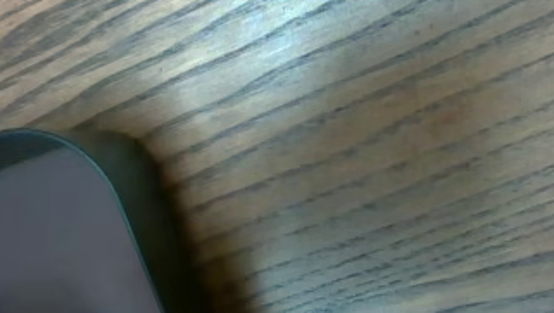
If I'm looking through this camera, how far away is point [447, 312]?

Roughly 17.5 centimetres.

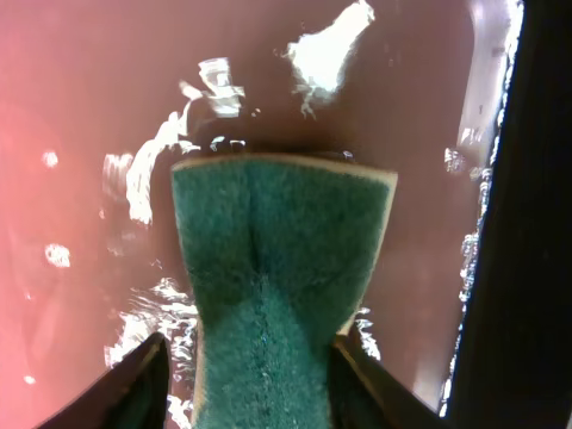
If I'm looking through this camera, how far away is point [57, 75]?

Roughly 10.7 centimetres.

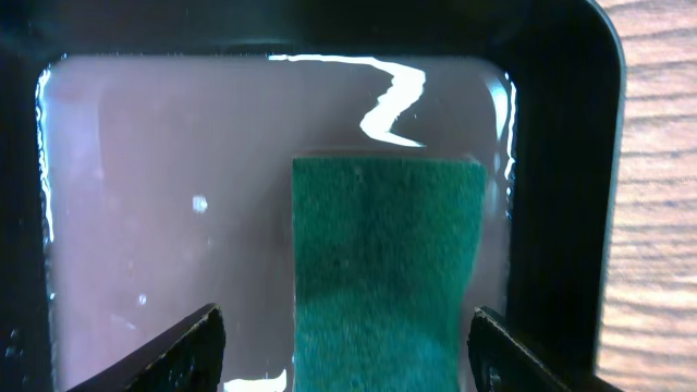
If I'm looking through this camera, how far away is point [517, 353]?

Roughly 6.9 centimetres.

